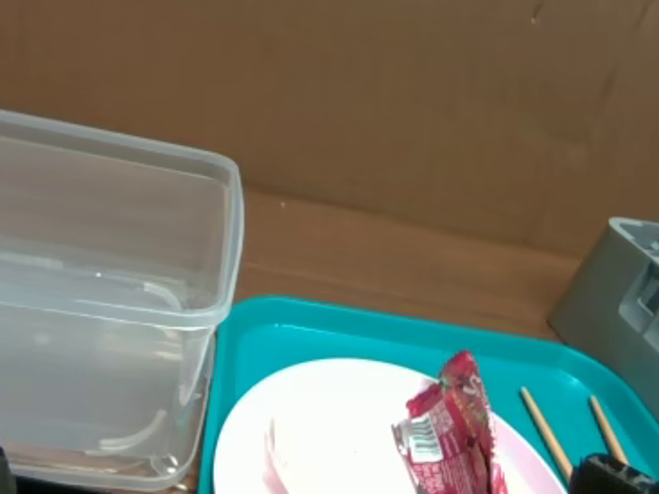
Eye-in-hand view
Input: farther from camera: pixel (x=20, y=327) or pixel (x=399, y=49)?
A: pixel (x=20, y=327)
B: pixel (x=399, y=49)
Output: B
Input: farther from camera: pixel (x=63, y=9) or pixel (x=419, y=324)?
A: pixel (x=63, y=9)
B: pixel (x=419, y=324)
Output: A
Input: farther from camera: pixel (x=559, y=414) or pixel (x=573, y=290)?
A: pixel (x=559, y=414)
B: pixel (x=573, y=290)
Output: B
